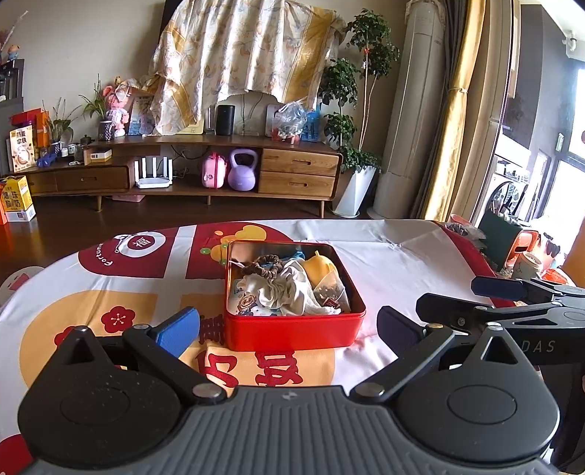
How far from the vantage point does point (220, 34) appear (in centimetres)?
139.7

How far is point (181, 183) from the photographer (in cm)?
174.8

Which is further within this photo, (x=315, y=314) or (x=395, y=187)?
(x=395, y=187)

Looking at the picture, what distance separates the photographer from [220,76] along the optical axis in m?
1.507

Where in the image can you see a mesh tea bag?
(330, 292)

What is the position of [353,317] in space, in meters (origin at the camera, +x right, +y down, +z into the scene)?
(0.077, 0.101, 0.336)

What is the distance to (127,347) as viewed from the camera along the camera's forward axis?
0.248 feet

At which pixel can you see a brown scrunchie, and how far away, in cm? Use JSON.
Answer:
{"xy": [262, 264], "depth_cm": 40.6}

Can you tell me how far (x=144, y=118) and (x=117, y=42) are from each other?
660 mm

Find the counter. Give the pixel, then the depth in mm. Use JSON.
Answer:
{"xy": [384, 248], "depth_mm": 644}

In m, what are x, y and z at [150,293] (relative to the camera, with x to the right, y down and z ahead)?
(-0.228, 0.089, 0.397)

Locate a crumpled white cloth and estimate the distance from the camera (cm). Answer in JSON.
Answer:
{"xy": [288, 288], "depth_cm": 37.0}

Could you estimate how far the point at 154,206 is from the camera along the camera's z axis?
173.3 cm

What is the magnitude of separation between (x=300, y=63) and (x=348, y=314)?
5.948 feet

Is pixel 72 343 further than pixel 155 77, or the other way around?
pixel 155 77

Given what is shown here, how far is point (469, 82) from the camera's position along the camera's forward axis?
53.36 inches

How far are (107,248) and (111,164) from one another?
4.282 ft

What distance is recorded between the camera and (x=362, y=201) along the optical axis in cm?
216.9

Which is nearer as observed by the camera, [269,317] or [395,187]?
[269,317]

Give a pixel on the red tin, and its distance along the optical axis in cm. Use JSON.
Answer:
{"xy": [291, 329], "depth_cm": 32.5}

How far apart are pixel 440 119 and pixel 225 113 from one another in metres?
1.468

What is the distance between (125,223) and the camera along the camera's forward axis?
1.500 m
